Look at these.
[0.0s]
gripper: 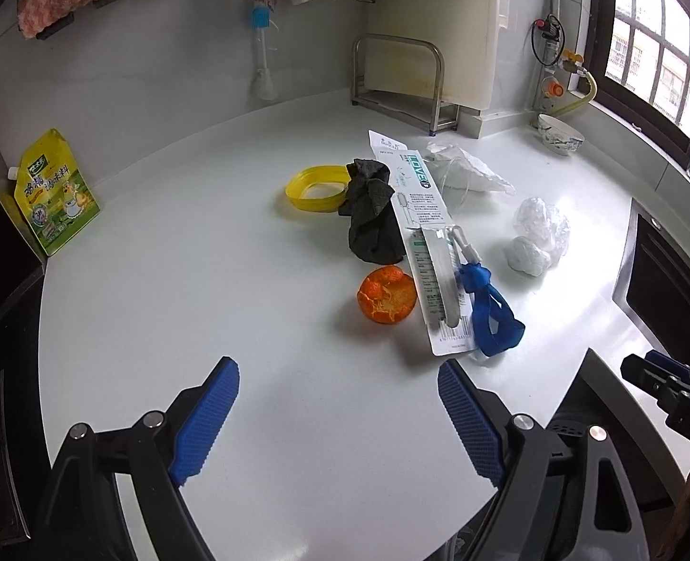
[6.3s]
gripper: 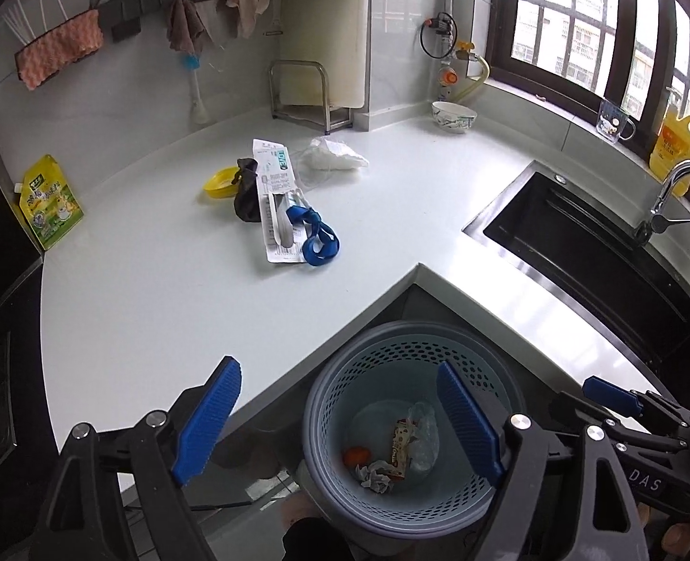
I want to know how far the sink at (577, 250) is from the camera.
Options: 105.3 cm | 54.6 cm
54.6 cm
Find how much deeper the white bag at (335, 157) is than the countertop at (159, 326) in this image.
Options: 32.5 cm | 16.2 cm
16.2 cm
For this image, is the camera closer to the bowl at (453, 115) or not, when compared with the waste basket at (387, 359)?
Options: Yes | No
No
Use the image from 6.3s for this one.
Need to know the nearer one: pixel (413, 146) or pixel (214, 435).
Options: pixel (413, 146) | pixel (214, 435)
pixel (214, 435)
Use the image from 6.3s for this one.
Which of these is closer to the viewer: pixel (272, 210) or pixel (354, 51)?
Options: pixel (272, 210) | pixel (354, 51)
pixel (272, 210)
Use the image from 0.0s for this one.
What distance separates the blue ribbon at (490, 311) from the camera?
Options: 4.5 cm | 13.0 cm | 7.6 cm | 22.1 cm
22.1 cm
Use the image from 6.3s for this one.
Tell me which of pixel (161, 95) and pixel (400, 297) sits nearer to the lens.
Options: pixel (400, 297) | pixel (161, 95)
pixel (400, 297)
